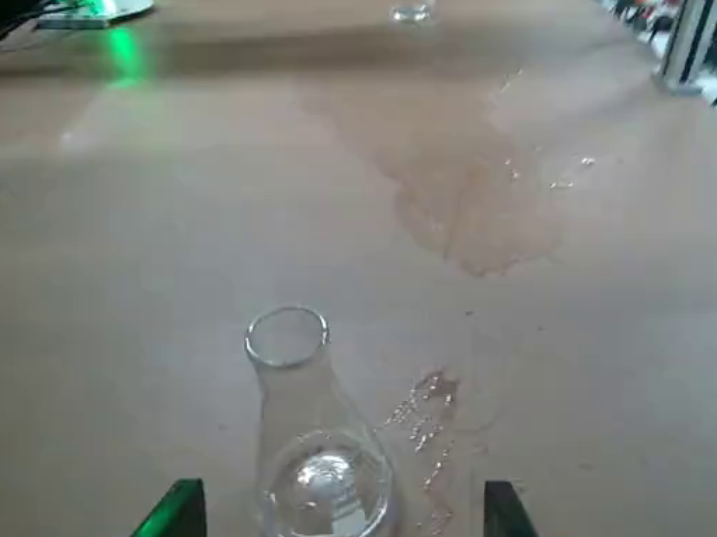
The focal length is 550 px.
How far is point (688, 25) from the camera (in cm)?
68.9
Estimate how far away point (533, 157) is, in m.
0.619
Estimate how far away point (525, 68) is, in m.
0.819
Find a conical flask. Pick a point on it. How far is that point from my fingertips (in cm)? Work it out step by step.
Where the fingertips would meet: pixel (348, 491), depth: about 15.6 cm
Conical flask: pixel (327, 505), depth: about 32.6 cm
Forward = object depth - fingertip depth = 32.6 - 15.6 = 17.0 cm
Right of the fingertips: about -2.2 cm
Down from the fingertips: about 6.9 cm
Total distance = sqrt(forward^2 + right^2 + down^2) = sqrt(17.0^2 + (-2.2)^2 + 6.9^2) = 18.5 cm
